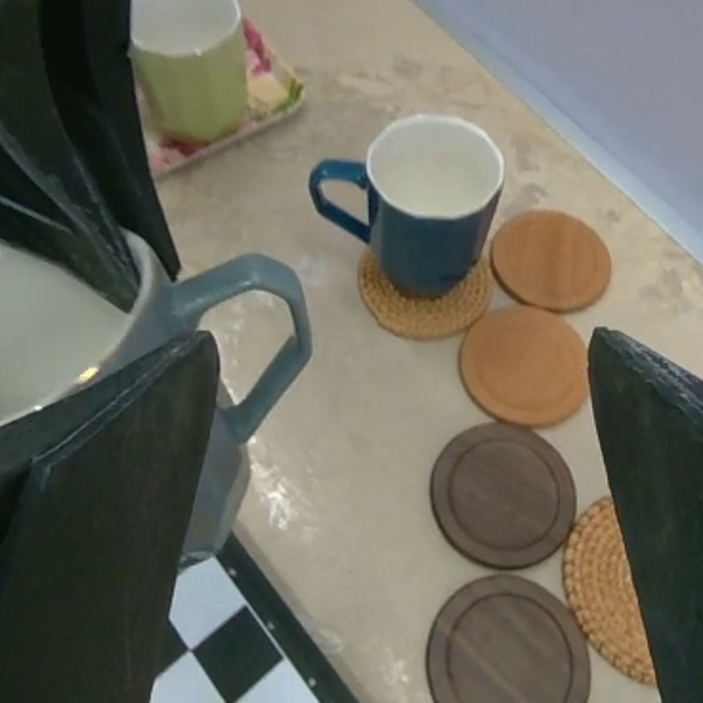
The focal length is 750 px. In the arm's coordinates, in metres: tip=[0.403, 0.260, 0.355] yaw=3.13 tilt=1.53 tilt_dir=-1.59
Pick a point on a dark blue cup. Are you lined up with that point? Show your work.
Dark blue cup: pixel (428, 176)
Where the gripper would land if lowered vertically: (372, 652)
Error right in the image ≈ 0.028 m
Error up in the image ≈ 0.264 m
Image right, in the arm's axes = (cos(yaw), sin(yaw)) = (cos(3.13), sin(3.13)) = (-1.000, 0.012)
Image up, in the arm's axes = (-sin(yaw), cos(yaw)) = (-0.012, -1.000)
Move = error right × image right + error up × image up = 0.028 × (-1.000, 0.012) + 0.264 × (-0.012, -1.000) = (-0.031, -0.264) m
New position = tip + move = (0.403, 0.260) + (-0.031, -0.264) = (0.372, -0.004) m
Length of the move = √((-0.031)² + (-0.264)²) = 0.266 m
Lined up (within 0.02 m)? 0.266 ≥ 0.02, so no
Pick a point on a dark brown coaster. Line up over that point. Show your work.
Dark brown coaster: pixel (501, 484)
Where the gripper would land if lowered vertically: (372, 652)
Error right in the image ≈ 0.077 m
Error up in the image ≈ 0.094 m
Image right, in the arm's axes = (cos(yaw), sin(yaw)) = (cos(3.13), sin(3.13)) = (-1.000, 0.012)
Image up, in the arm's axes = (-sin(yaw), cos(yaw)) = (-0.012, -1.000)
Move = error right × image right + error up × image up = 0.077 × (-1.000, 0.012) + 0.094 × (-0.012, -1.000) = (-0.078, -0.093) m
New position = tip + move = (0.403, 0.260) + (-0.078, -0.093) = (0.325, 0.167) m
Length of the move = √((-0.078)² + (-0.093)²) = 0.121 m
Already lined up (within 0.02 m)? 0.121 ≥ 0.02, so no
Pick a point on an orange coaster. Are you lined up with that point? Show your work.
Orange coaster: pixel (522, 354)
Where the gripper would land if lowered vertically: (372, 652)
Error right in the image ≈ 0.097 m
Error up in the image ≈ 0.183 m
Image right, in the arm's axes = (cos(yaw), sin(yaw)) = (cos(3.13), sin(3.13)) = (-1.000, 0.012)
Image up, in the arm's axes = (-sin(yaw), cos(yaw)) = (-0.012, -1.000)
Move = error right × image right + error up × image up = 0.097 × (-1.000, 0.012) + 0.183 × (-0.012, -1.000) = (-0.099, -0.182) m
New position = tip + move = (0.403, 0.260) + (-0.099, -0.182) = (0.304, 0.078) m
Length of the move = √((-0.099)² + (-0.182)²) = 0.207 m
Lined up (within 0.02 m)? 0.207 ≥ 0.02, so no
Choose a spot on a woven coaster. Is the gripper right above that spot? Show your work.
Woven coaster: pixel (598, 589)
Where the gripper would land if lowered vertically: (372, 652)
Error right in the image ≈ 0.131 m
Error up in the image ≈ 0.034 m
Image right, in the arm's axes = (cos(yaw), sin(yaw)) = (cos(3.13), sin(3.13)) = (-1.000, 0.012)
Image up, in the arm's axes = (-sin(yaw), cos(yaw)) = (-0.012, -1.000)
Move = error right × image right + error up × image up = 0.131 × (-1.000, 0.012) + 0.034 × (-0.012, -1.000) = (-0.131, -0.032) m
New position = tip + move = (0.403, 0.260) + (-0.131, -0.032) = (0.272, 0.228) m
Length of the move = √((-0.131)² + (-0.032)²) = 0.135 m
Lined up (within 0.02 m)? 0.135 ≥ 0.02, so no
